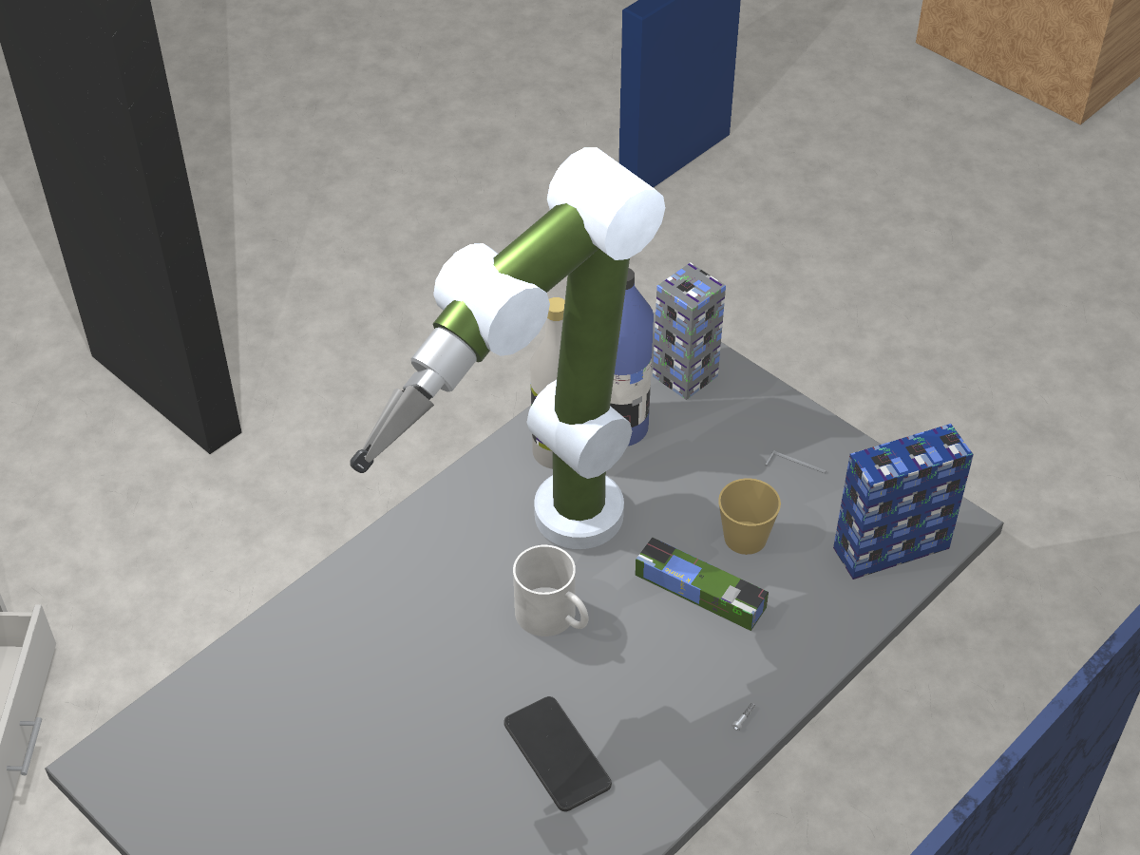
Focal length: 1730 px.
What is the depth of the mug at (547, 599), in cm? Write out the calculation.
Physical span ≈ 12.3 cm
Opposite edges: (534, 546), (556, 634)
Span in the image = sqrt((556 - 534)^2 + (634 - 546)^2) = 91 px
Distance = focal length * physical span / span in the image = 1730 * 12.3 / 91 = 233.8 cm
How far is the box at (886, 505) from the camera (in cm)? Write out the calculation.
Physical span ≈ 18.1 cm
Opposite edges: (838, 520), (965, 482)
Span in the image = sqrt((965 - 838)^2 + (520 - 482)^2) = 133 px
Distance = focal length * physical span / span in the image = 1730 * 18.1 / 133 = 235.4 cm
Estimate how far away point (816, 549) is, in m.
2.468
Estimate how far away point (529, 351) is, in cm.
368.8
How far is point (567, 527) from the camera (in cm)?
245.2
